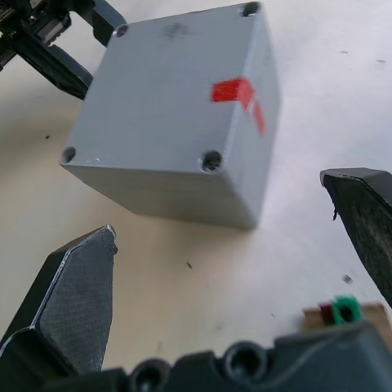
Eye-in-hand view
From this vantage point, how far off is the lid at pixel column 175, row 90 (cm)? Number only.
12.9
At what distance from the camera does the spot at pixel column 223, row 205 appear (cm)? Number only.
13.5
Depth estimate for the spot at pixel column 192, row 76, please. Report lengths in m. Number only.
0.129
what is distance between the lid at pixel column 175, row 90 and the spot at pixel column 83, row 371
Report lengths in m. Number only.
0.102
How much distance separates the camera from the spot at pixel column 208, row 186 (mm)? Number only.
119
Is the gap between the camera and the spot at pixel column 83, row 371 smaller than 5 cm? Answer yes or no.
no
